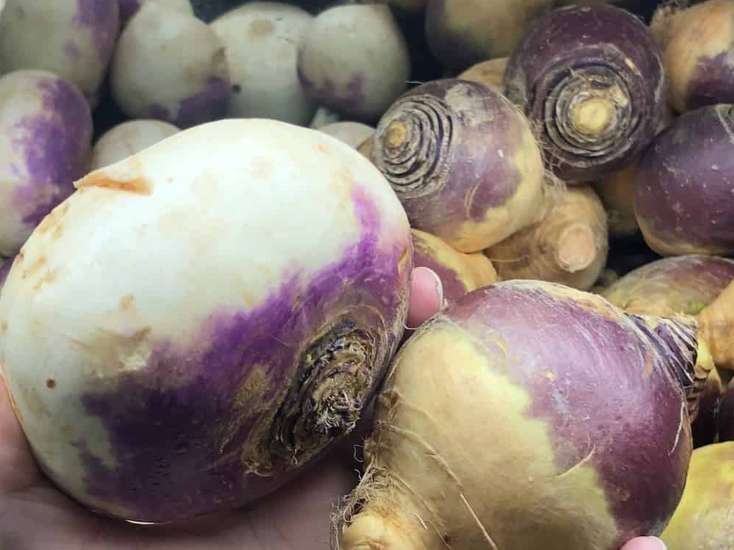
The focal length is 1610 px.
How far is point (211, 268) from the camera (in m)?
0.41
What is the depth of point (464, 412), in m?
0.44
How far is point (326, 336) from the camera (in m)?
0.44
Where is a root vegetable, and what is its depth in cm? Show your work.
Pixel: (208, 331)
Opposite edges: (40, 458), (380, 177)
Apparent span = √((380 − 40)² + (458 − 177)²) = 441 px
True span ≈ 11.5 cm
Distance from the camera = focal length × true span ÷ apparent span = 1610 × 11.5 ÷ 441 = 42.0 cm
